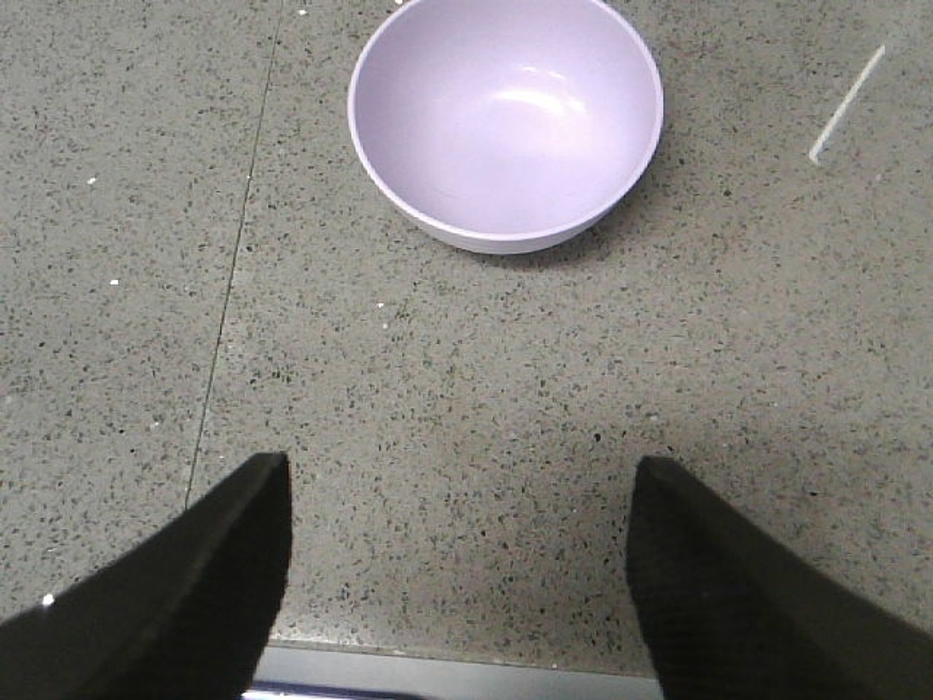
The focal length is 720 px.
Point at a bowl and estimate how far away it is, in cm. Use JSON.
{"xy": [506, 117], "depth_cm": 36.0}
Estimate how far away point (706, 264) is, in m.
0.345
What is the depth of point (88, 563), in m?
0.306
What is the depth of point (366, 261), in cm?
34.9
